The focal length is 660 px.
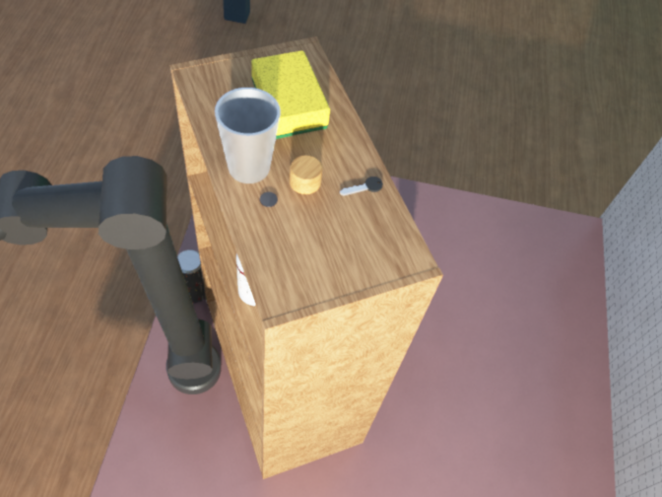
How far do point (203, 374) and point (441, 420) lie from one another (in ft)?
1.535

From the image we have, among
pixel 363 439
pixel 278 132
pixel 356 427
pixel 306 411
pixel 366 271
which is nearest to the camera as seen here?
pixel 366 271

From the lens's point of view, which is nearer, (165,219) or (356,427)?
(165,219)

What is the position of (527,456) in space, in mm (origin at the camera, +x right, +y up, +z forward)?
(374, -395, 1259)

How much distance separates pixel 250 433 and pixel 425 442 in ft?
1.087

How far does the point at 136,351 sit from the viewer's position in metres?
2.089

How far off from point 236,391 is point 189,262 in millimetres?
265

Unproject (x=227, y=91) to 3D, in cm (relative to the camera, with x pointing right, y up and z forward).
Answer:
(-12.8, 19.4, 80.7)

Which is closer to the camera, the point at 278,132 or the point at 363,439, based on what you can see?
the point at 278,132

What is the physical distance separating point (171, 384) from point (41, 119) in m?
1.713

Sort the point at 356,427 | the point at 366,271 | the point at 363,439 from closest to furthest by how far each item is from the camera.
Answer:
1. the point at 366,271
2. the point at 356,427
3. the point at 363,439

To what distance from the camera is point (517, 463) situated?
1.249 metres

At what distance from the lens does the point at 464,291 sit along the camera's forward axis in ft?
4.715

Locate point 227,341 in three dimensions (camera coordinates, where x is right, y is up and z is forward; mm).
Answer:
(-209, -187, 1314)

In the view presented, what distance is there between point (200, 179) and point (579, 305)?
2.945ft

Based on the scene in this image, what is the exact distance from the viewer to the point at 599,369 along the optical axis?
4.490ft

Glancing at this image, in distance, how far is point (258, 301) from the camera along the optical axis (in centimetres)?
66.0

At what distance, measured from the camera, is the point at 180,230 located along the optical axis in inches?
92.24

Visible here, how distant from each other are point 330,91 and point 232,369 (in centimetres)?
66.2

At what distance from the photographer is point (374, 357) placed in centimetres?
84.2

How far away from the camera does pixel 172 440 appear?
3.977 ft

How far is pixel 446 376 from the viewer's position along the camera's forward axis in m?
1.329

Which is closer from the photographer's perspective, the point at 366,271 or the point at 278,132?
the point at 366,271
